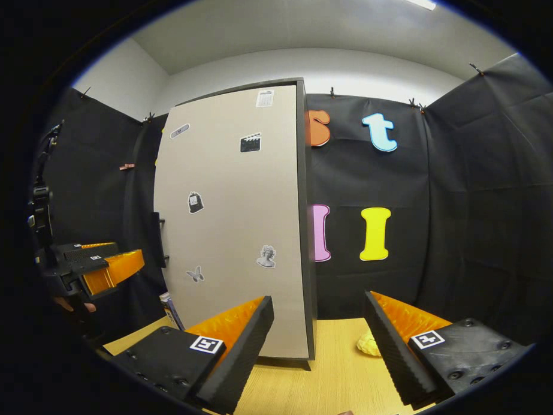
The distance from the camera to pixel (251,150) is 31 centimetres.
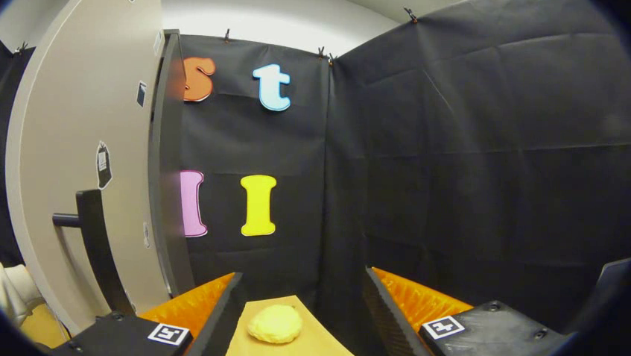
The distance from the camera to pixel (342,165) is 93 centimetres.
